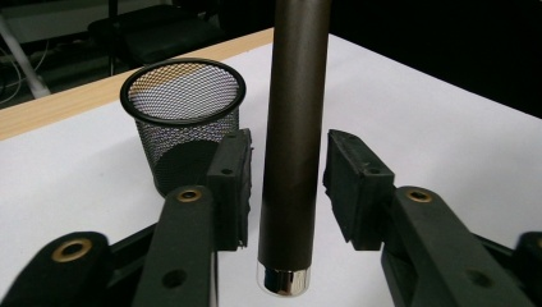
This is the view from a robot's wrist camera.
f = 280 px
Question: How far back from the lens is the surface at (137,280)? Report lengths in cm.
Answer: 6.6 centimeters or so.

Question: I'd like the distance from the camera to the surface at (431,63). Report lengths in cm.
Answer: Approximately 63.6 centimeters.

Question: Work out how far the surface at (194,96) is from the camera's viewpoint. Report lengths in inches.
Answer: I'd say 10.0 inches.

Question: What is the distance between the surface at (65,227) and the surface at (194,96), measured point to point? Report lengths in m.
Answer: Approximately 0.152 meters.

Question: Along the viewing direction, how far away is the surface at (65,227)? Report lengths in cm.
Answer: Depth: 22.5 centimeters.

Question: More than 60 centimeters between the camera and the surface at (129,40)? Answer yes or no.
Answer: Yes.

